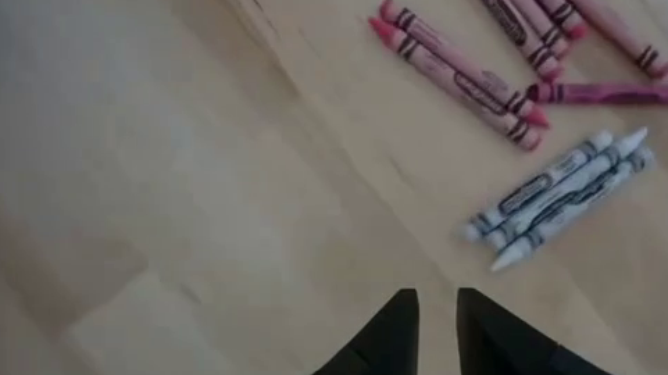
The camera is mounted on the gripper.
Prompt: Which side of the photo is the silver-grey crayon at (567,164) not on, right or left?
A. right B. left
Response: B

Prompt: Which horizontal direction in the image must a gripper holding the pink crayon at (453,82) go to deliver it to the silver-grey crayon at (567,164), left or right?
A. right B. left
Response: A

